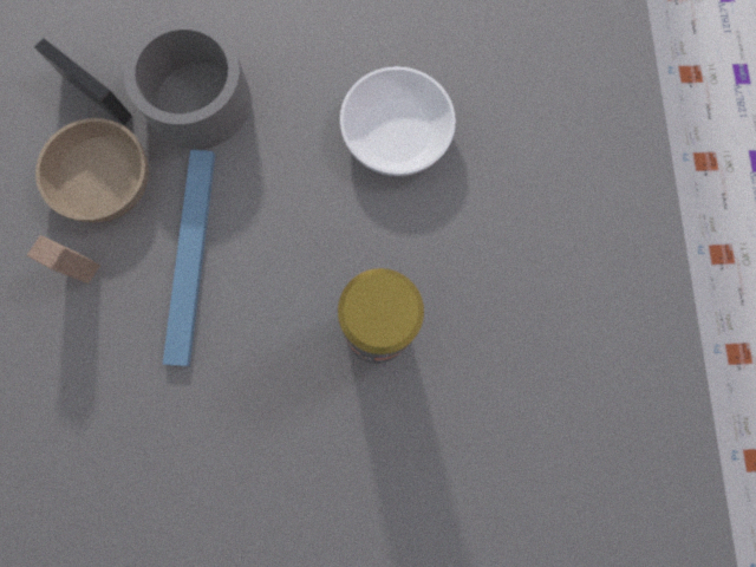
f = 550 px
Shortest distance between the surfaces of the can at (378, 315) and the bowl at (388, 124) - 10.5 cm
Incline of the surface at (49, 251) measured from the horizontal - 0 degrees
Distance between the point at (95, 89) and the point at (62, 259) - 14.5 cm
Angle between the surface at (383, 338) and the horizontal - 0 degrees
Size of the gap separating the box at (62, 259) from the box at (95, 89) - 12.1 cm
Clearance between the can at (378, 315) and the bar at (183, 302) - 12.6 cm
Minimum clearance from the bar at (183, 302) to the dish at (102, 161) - 3.2 cm
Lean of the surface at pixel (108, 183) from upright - 90 degrees
